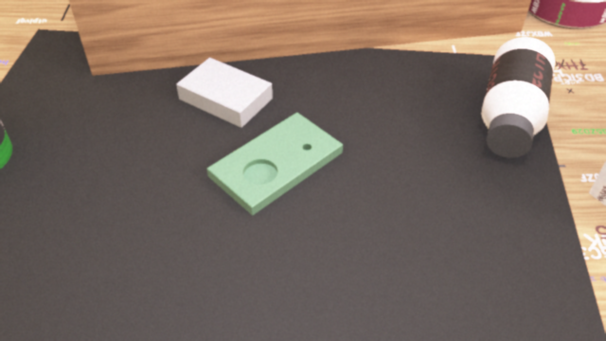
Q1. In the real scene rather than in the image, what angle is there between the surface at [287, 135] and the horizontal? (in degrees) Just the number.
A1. 0

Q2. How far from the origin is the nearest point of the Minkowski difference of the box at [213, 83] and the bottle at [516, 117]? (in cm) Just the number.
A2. 15.9

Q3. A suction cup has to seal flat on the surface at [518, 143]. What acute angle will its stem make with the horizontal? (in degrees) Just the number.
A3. 0

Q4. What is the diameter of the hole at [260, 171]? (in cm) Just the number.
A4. 2.4

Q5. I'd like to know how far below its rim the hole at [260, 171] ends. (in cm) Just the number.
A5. 0.5

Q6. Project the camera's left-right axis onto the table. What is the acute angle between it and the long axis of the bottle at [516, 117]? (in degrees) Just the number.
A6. 70

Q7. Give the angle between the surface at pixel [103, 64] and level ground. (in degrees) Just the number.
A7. 90

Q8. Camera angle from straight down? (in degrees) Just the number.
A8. 43

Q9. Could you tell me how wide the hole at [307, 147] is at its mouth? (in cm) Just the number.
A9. 0.7

